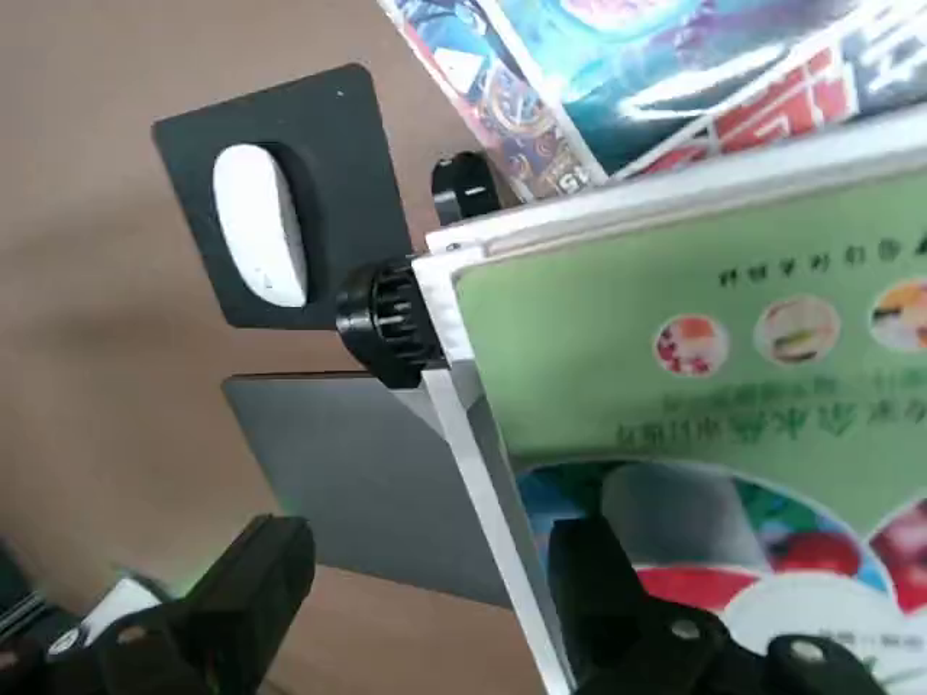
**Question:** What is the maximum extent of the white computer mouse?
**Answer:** 11 centimetres.

